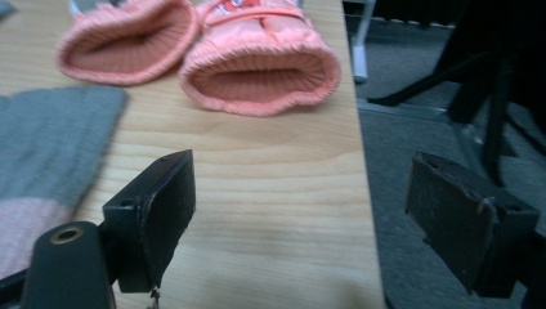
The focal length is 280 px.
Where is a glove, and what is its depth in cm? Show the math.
Location: (260, 67)
Opposite edges: (186, 58), (336, 58)
Size in the image = 336 - 186 = 150 px
Physical size ≈ 8.9 cm
Depth = focal length × physical size / size in the image = 280 × 8.9 / 150 = 16.6 cm
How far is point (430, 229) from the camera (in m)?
0.08
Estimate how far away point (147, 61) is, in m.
0.21
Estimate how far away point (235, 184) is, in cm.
14.9
